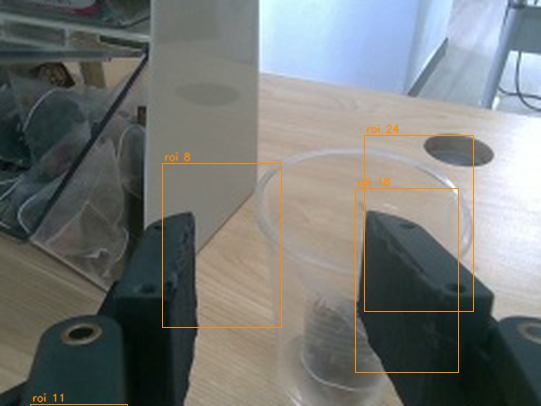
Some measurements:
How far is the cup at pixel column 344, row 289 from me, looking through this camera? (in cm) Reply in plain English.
The cup at pixel column 344, row 289 is at a depth of 14.4cm.
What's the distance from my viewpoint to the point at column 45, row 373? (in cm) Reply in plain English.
Seen from the camera, the point at column 45, row 373 lies at a depth of 5.9cm.
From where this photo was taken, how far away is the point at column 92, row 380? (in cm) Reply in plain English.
In camera coordinates, the point at column 92, row 380 has a depth of 5.8cm.
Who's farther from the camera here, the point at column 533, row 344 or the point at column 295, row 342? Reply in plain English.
Between the point at column 533, row 344 and the point at column 295, row 342, the greater distance from the camera belongs to the point at column 295, row 342.
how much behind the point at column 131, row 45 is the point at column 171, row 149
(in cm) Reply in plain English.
The point at column 171, row 149 is more remote from the camera than the point at column 131, row 45 by 3.1cm.
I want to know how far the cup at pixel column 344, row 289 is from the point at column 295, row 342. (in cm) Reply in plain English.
The distance from the cup at pixel column 344, row 289 to the point at column 295, row 342 is 4.7cm.
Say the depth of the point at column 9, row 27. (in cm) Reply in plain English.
The camera's distance to the point at column 9, row 27 comes out to 21.8cm.
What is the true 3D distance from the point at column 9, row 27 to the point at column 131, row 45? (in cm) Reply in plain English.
The actual distance between the point at column 9, row 27 and the point at column 131, row 45 is close to 7.2cm.
